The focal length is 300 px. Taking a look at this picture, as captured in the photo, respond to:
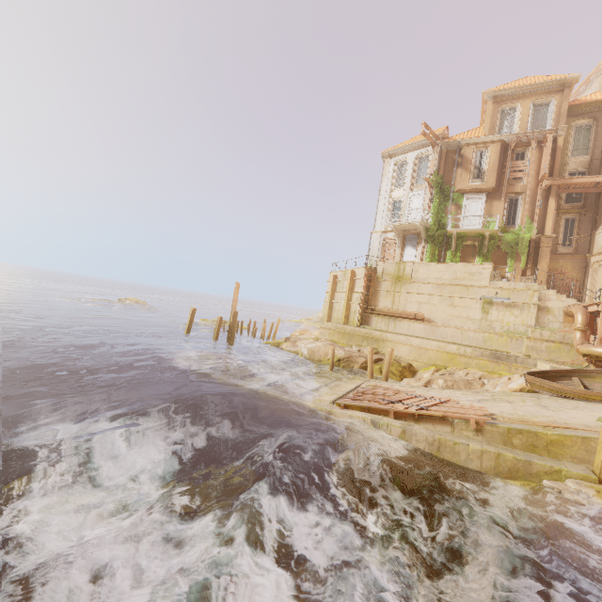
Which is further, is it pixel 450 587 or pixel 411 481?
pixel 411 481

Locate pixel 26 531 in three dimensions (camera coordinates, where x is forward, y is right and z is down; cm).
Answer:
(490, -446, 376)

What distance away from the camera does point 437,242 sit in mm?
26625

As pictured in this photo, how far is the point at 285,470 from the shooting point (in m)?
8.60

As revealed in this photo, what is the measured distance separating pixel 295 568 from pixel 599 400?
45.9ft

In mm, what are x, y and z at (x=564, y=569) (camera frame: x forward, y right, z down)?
(5992, 5253, 5346)

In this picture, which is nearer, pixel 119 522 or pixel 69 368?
pixel 119 522

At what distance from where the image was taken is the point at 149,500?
19.9 feet

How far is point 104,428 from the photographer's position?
979cm

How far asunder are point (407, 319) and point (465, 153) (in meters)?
15.7

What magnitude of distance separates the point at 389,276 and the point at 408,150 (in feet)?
46.5

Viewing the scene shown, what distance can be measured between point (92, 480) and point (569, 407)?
51.7ft

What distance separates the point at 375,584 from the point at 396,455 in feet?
17.8

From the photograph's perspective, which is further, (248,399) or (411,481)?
(248,399)

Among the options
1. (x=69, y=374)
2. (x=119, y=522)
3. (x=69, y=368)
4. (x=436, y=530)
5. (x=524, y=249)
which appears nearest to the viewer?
(x=119, y=522)

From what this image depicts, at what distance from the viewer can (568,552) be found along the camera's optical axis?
6301 millimetres

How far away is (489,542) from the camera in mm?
6652

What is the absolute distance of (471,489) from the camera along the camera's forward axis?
8.60 metres

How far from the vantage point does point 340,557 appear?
552cm

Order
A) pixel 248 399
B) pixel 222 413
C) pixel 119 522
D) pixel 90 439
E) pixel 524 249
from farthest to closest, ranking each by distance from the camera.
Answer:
pixel 524 249 → pixel 248 399 → pixel 222 413 → pixel 90 439 → pixel 119 522

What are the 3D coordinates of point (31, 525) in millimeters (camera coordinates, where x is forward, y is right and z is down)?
(4988, -4466, 3718)

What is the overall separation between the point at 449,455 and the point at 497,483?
132 centimetres

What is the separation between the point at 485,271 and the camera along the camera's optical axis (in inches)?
794
